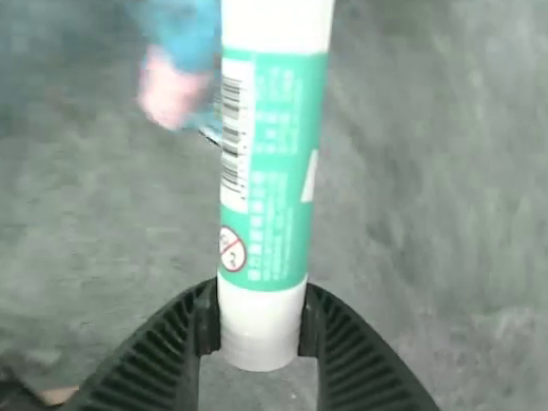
the glue stick at pixel 266,158 camera distance (centimetres): 9.7
Euclidean point 38,63–the glue stick at pixel 266,158 (centimetres): 16.9
point 266,340 depth from viewpoint (centimetres): 11.6
point 25,116 camera depth (centimetres): 22.2
